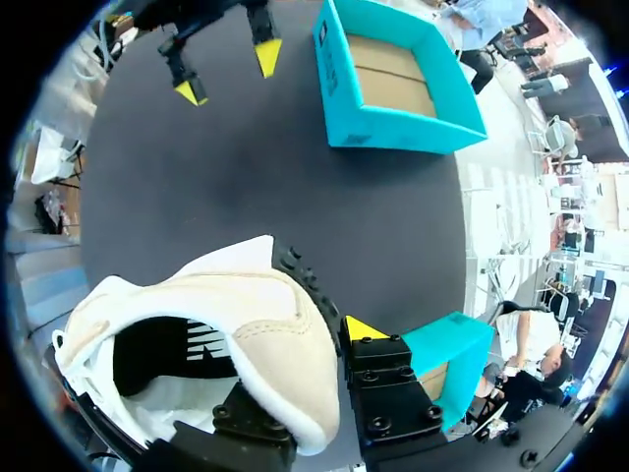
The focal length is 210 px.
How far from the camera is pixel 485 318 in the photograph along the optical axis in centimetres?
160.9

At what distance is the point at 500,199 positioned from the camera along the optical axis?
5.181ft

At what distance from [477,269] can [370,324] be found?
1.689 meters

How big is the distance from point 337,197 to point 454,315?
1.367ft

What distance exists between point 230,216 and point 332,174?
0.193 m

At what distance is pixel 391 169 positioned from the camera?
0.384 metres

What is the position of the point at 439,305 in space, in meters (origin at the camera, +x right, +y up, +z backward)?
(0.274, -0.156, -0.442)

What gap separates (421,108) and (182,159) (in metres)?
0.530

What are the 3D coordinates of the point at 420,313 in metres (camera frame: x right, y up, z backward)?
(0.212, -0.165, -0.428)

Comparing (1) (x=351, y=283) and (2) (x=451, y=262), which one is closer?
(1) (x=351, y=283)

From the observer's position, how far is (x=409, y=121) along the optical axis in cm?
25.1

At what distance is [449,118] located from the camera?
1.188 feet

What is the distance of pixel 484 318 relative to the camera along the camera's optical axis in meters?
1.610

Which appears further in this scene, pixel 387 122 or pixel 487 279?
pixel 487 279

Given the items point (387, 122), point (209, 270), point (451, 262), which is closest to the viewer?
point (209, 270)

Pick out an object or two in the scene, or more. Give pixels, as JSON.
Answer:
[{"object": "shoe", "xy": [227, 315]}]

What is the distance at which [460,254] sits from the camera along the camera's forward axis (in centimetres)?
44.9

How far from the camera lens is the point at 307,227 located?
0.353 metres
